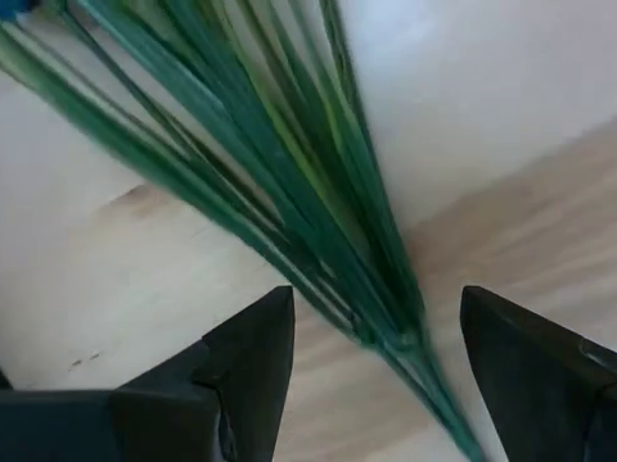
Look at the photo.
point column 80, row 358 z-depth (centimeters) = 15.5
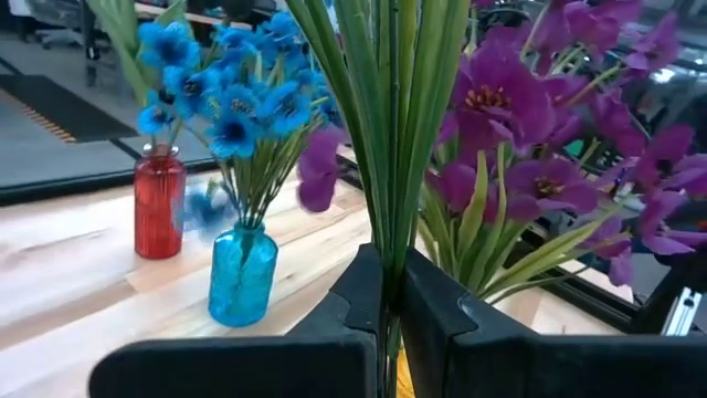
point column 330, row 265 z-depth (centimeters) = 51.0
